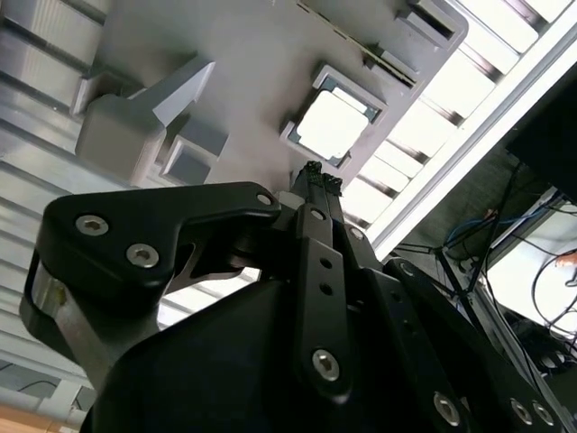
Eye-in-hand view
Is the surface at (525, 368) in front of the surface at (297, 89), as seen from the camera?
no
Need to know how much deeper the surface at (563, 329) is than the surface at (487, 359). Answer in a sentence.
With the surface at (487, 359) set to zero depth, the surface at (563, 329) sits at 135.3 cm.
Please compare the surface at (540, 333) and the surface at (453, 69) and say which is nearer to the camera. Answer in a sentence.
In the comparison between the surface at (540, 333) and the surface at (453, 69), the closer to the camera is the surface at (453, 69).
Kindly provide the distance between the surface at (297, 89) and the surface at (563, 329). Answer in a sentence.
distance from the surface at (297, 89) to the surface at (563, 329) is roughly 171.7 cm
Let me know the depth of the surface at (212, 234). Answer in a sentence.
Relative to the camera, the surface at (212, 234) sits at a depth of 10.0 cm.
